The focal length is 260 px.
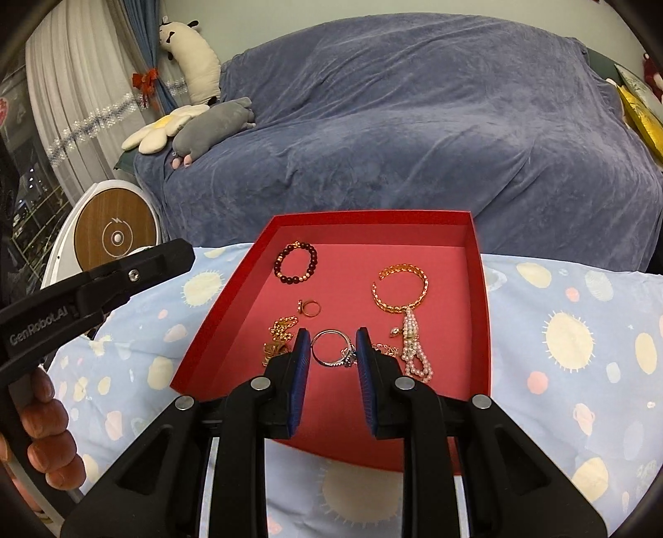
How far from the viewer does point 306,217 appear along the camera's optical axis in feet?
1.013

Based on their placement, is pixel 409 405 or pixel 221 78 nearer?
pixel 409 405

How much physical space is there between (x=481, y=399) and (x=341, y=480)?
0.465ft

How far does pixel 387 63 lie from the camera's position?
744mm

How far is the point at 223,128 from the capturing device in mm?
948

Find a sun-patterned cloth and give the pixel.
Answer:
[580, 331]

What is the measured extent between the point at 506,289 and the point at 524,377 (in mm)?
98

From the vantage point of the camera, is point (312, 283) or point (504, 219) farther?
point (504, 219)

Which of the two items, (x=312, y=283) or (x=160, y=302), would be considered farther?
(x=160, y=302)

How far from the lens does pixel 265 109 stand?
108.7cm

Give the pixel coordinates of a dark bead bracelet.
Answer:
(296, 263)

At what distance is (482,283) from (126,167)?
146.7cm

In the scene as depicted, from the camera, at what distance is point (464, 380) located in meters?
0.169

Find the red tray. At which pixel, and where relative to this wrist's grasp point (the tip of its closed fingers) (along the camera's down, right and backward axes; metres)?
[477,265], offset (-0.039, 0.125, -0.068)

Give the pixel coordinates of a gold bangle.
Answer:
(400, 290)

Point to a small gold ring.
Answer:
(310, 308)

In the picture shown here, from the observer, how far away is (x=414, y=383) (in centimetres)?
7.7

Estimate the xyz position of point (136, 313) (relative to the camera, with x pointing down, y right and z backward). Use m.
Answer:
(0.073, -0.317, -0.320)

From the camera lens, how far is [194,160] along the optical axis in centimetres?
90.7

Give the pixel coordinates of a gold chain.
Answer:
(279, 339)

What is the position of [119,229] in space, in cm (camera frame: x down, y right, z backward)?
(-17.0, -92.7, -81.5)

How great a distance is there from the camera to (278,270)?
1.011 ft

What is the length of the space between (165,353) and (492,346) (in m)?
0.353
